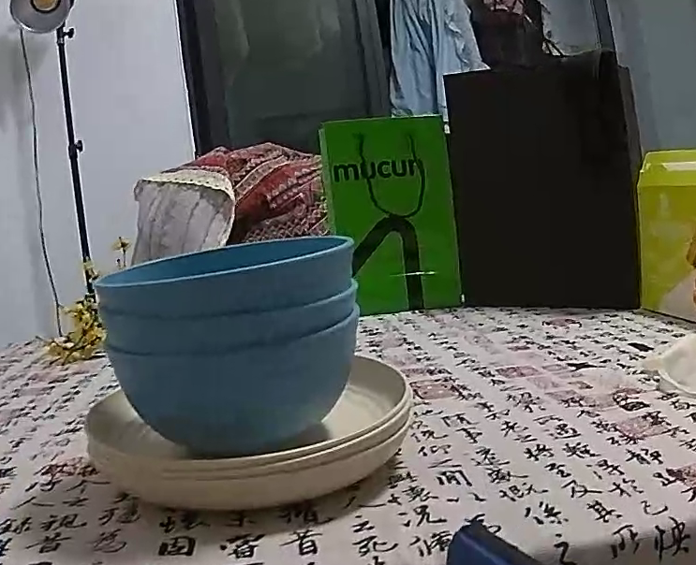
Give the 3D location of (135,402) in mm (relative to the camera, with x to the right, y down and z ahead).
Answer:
(-118, 67, 373)

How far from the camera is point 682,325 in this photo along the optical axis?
75.2cm

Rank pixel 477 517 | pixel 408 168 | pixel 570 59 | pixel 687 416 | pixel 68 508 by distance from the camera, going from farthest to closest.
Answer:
pixel 408 168, pixel 570 59, pixel 687 416, pixel 68 508, pixel 477 517

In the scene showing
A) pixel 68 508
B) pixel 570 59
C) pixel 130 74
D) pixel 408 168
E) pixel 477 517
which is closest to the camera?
pixel 477 517

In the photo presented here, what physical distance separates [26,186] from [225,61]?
2.751 ft

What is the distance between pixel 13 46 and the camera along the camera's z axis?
2.196 meters

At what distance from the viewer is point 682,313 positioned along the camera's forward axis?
2.531ft

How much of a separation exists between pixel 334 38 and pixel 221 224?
1.322m

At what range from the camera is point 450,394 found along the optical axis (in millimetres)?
557

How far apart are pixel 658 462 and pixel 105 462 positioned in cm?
31.9

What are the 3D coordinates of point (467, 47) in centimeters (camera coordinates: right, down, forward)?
(56.6, -106.3, 300.7)

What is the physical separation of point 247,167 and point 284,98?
3.337 ft

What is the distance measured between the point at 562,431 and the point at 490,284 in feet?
1.798

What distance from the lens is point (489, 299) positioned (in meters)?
0.982

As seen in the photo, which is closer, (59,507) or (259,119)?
(59,507)

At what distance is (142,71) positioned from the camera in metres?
2.264

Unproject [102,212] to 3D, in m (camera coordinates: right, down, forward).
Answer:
(-0.805, -0.243, 2.211)

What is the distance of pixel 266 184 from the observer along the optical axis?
153.8 cm

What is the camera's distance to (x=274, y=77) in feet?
8.083

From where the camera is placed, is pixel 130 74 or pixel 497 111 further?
pixel 130 74

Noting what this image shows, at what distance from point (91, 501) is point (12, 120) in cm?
215.2

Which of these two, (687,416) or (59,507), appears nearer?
(59,507)

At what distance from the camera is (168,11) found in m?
2.277
